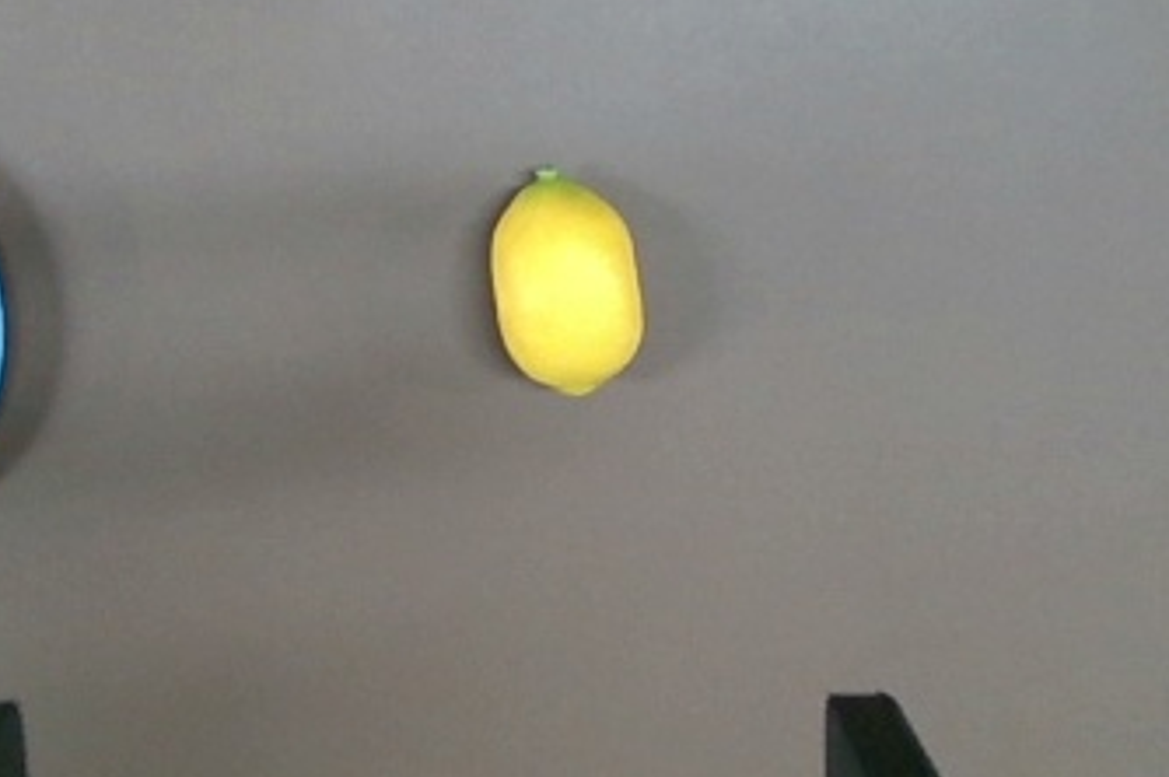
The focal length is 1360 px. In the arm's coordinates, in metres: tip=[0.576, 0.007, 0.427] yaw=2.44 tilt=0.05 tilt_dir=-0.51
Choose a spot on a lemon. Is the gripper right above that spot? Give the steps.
Lemon: at (561, 260)
Where the gripper would land: (527, 257)
Error right in the image ≈ 0.013 m
Error up in the image ≈ 0.000 m
Image right, in the arm's axes = (cos(yaw), sin(yaw)) = (cos(2.44), sin(2.44)) = (-0.764, 0.645)
Image up, in the arm's axes = (-sin(yaw), cos(yaw)) = (-0.645, -0.764)
Move = error right × image right + error up × image up = 0.013 × (-0.764, 0.645) + 0.000 × (-0.645, -0.764) = (-0.010, 0.008) m
New position = tip + move = (0.576, 0.007) + (-0.010, 0.008) = (0.566, 0.015) m
Distance to move = √((-0.010)² + 0.008²) = 0.013 m
Lined up (within 0.02 m)? 0.013 < 0.02, so yes
